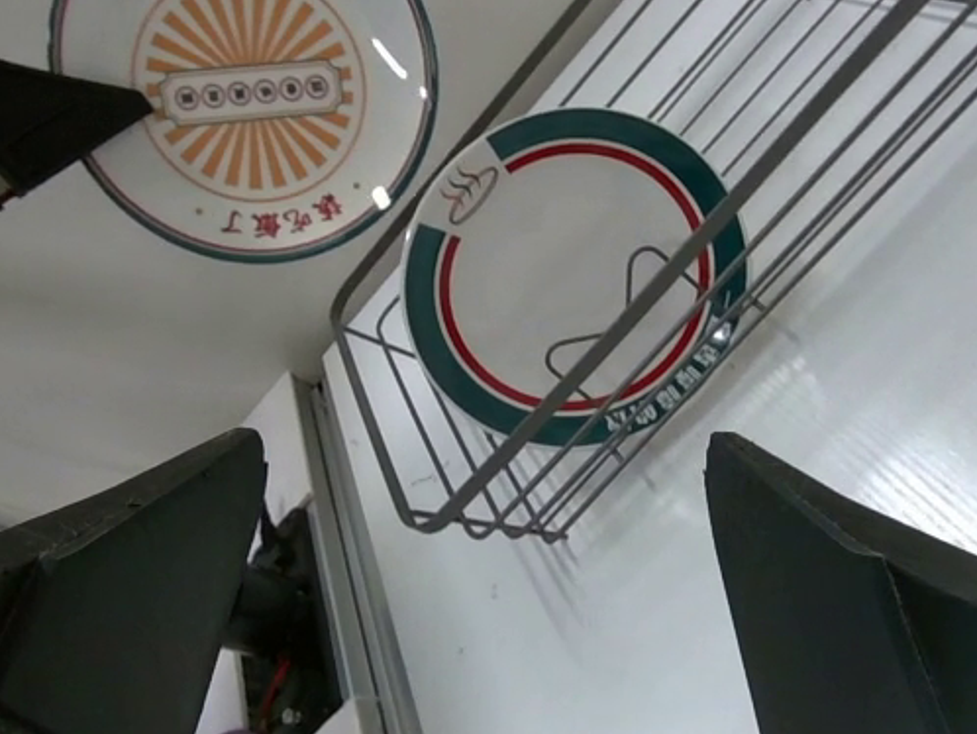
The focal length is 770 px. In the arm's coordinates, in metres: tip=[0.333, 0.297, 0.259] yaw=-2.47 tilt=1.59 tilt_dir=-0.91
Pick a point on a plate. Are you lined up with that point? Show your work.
Plate: pixel (261, 14)
Where the gripper would land if lowered vertically: (924, 720)
Error right in the image ≈ -0.141 m
Error up in the image ≈ 0.319 m
Image right, in the arm's axes = (cos(yaw), sin(yaw)) = (cos(-2.47), sin(-2.47)) = (-0.783, -0.622)
Image up, in the arm's axes = (-sin(yaw), cos(yaw)) = (0.622, -0.783)
Move = error right × image right + error up × image up = -0.141 × (-0.783, -0.622) + 0.319 × (0.622, -0.783) = (0.309, -0.162) m
Target = tip + move = (0.333, 0.297) + (0.309, -0.162) = (0.642, 0.135) m
Distance to move = √(0.309² + (-0.162)²) = 0.349 m
Lined up (within 0.02 m)? 0.349 ≥ 0.02, so no
